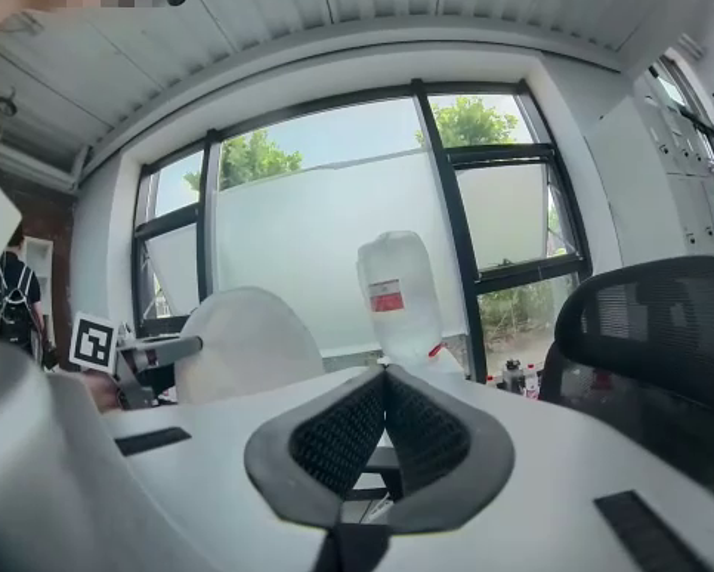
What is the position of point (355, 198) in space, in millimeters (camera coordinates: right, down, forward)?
(-17, -551, 1348)

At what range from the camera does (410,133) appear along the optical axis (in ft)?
4.230

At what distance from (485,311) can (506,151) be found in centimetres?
110.2

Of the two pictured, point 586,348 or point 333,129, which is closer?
point 586,348

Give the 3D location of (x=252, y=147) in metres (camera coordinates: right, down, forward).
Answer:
(-0.855, -1.050, 1.483)

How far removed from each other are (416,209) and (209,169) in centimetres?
157.8

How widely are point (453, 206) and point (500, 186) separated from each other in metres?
0.468

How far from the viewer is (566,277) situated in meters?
1.204

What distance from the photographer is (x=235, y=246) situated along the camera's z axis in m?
1.491

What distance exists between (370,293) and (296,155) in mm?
1232

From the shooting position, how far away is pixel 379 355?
1352 mm

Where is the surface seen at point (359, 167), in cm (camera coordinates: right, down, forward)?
(0.6, -77.6, 134.3)

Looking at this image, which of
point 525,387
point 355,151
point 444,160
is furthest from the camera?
point 355,151

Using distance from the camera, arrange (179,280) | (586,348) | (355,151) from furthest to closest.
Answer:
1. (179,280)
2. (355,151)
3. (586,348)

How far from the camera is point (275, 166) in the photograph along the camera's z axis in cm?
144.6

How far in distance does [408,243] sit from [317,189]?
92.2 centimetres

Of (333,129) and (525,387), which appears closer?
(525,387)

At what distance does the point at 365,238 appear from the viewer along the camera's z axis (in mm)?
1341

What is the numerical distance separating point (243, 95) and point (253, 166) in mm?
532

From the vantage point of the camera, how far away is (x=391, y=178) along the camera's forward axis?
131.2 centimetres

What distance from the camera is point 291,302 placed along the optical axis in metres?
1.423

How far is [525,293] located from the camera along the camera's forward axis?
1252 mm
